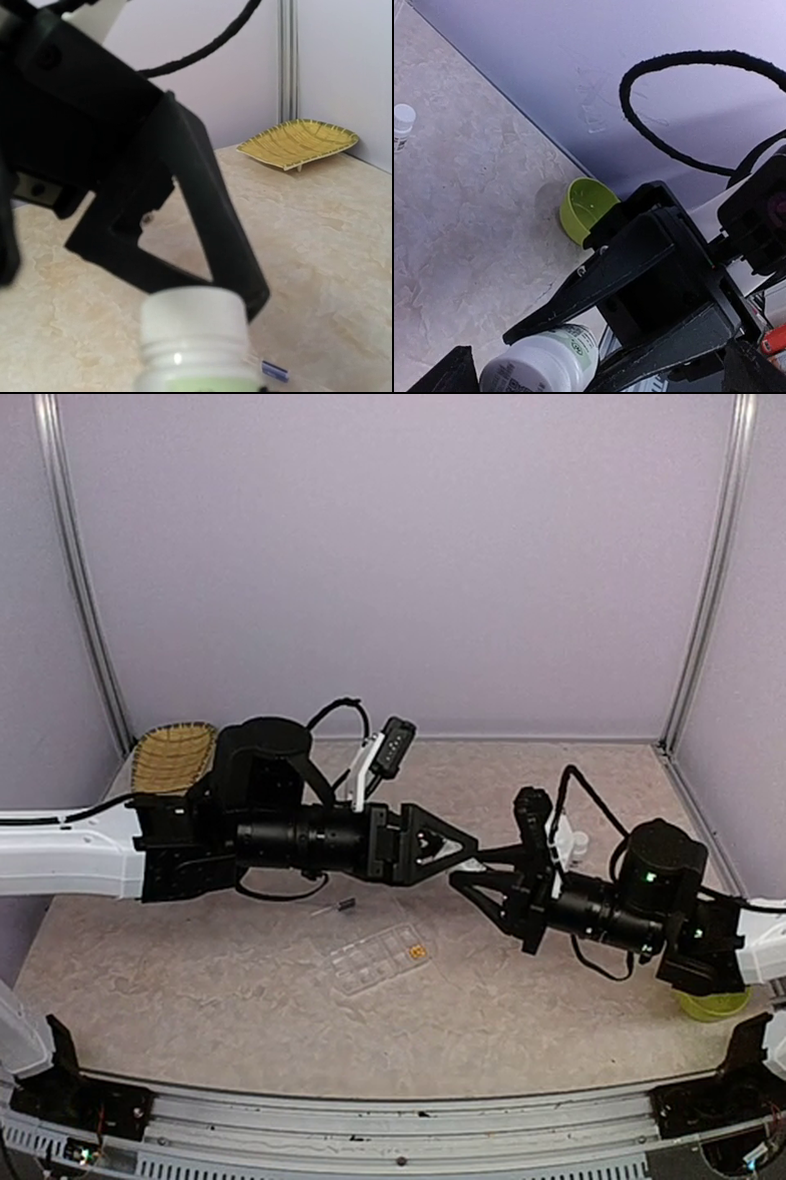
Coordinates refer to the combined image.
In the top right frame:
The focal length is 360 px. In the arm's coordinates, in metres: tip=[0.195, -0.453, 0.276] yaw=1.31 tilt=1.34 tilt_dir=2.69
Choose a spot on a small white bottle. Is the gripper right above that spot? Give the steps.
Small white bottle: at (540, 375)
Spot straight below the gripper: (577, 372)
Error right in the image ≈ -0.015 m
Error up in the image ≈ -0.005 m
Image right, in the arm's axes = (cos(yaw), sin(yaw)) = (cos(1.31), sin(1.31)) = (0.258, 0.966)
Image up, in the arm's axes = (-sin(yaw), cos(yaw)) = (-0.966, 0.258)
Move = error right * image right + error up * image up = -0.015 * (0.258, 0.966) + (-0.005) * (-0.966, 0.258) = (0.001, -0.016) m
Target = tip + move = (0.195, -0.453) + (0.001, -0.016) = (0.196, -0.469) m
Distance to move = sqrt(0.001^2 + (-0.016)^2) = 0.016 m
Lined up (within 0.02 m)? 0.016 < 0.02, so yes
